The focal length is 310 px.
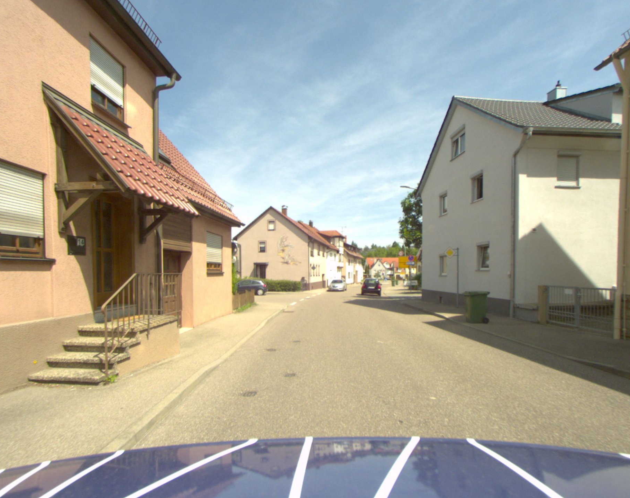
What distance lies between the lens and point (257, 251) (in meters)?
36.9

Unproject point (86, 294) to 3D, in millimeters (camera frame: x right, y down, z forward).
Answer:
(-3720, 752, 4999)

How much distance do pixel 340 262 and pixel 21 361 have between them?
54.1 m

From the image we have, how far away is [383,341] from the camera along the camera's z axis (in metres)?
8.12

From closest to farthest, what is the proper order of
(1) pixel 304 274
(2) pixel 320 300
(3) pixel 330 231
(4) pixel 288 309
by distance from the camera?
1. (4) pixel 288 309
2. (2) pixel 320 300
3. (1) pixel 304 274
4. (3) pixel 330 231

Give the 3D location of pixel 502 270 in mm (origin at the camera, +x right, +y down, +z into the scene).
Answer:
(7039, 855, 11975)

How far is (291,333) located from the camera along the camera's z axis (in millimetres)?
9356

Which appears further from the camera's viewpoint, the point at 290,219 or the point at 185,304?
the point at 290,219

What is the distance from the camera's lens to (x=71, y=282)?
4738mm

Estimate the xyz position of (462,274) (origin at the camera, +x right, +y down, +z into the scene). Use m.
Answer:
(6.84, 1.23, 14.81)

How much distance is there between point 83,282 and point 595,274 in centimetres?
1534

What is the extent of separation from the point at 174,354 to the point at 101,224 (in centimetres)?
283

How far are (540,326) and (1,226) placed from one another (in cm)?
1297

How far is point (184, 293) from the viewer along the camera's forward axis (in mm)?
8815

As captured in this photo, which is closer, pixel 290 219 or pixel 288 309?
pixel 288 309

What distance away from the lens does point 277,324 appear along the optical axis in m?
10.9

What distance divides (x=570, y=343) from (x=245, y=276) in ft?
106

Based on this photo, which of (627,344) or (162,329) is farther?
(627,344)

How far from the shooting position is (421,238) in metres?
22.1

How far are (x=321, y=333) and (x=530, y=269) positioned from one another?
308 inches

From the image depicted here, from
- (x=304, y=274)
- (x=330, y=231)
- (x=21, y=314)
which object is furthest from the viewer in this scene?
(x=330, y=231)

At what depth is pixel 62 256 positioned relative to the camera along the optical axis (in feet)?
15.0

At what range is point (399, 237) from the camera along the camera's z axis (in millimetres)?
24253
